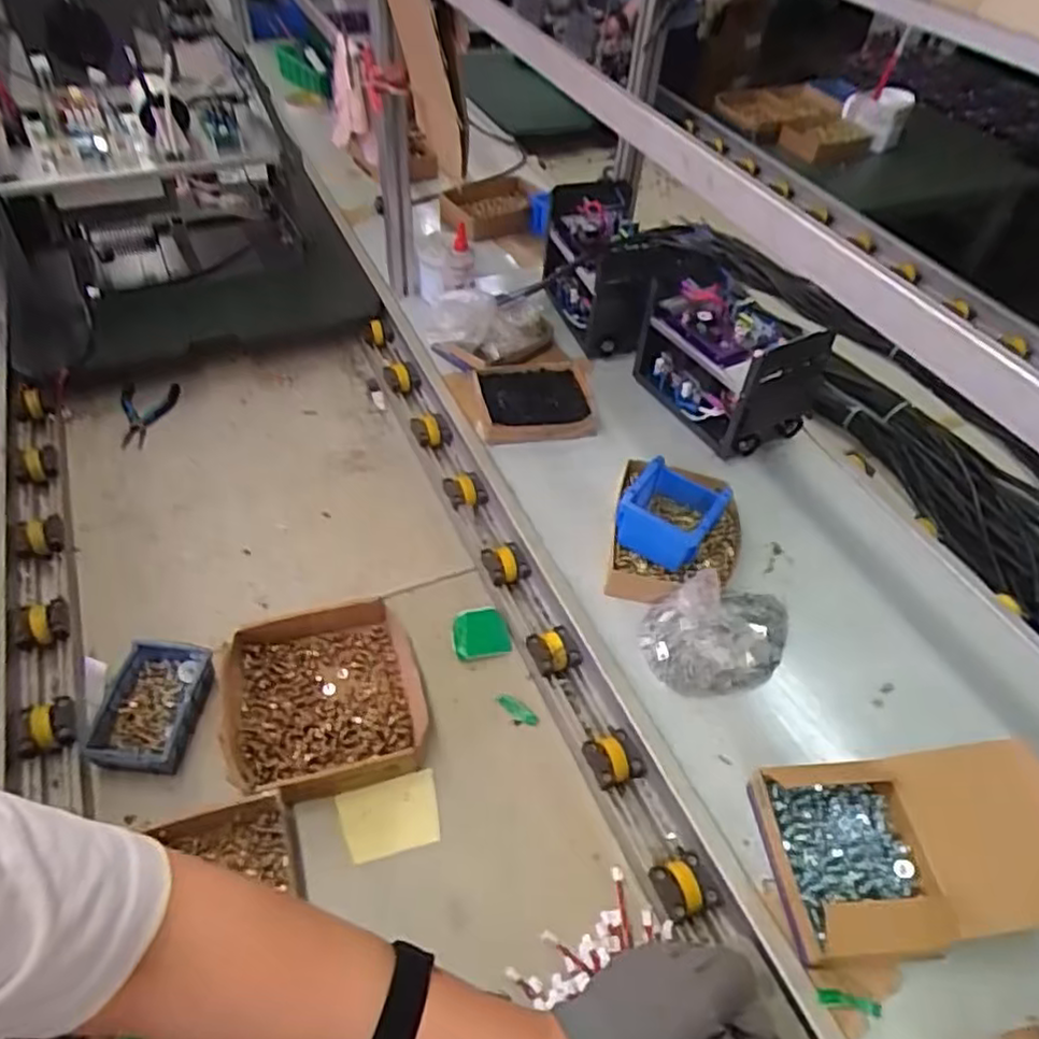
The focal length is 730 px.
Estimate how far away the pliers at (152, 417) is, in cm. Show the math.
Edges: (123, 386), (123, 449)
Actual size across the line of sight ≈ 10.0 cm
Size in pixels = 449 − 386 = 63 px
Distance = focal length × actual size / size in pixels = 730 × 10.0 / 63 = 115.9 cm
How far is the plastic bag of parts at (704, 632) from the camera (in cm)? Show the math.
Edges: (639, 632), (788, 632)
Actual size across the line of sight ≈ 17.2 cm
Size in pixels = 788 − 639 = 149 px
Distance = focal length × actual size / size in pixels = 730 × 17.2 / 149 = 84.3 cm
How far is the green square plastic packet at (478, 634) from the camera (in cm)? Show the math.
Edges: (451, 634), (510, 634)
Actual size across the line of sight ≈ 7.5 cm
Size in pixels = 510 − 451 = 59 px
Distance = focal length × actual size / size in pixels = 730 × 7.5 / 59 = 92.8 cm
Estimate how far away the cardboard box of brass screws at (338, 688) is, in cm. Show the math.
Edges: (221, 729), (425, 685)
Actual size across the line of sight ≈ 24.3 cm
Size in pixels = √((425 − 221)² + (729 − 685)²) = 209 px
Distance = focal length × actual size / size in pixels = 730 × 24.3 / 209 = 84.9 cm
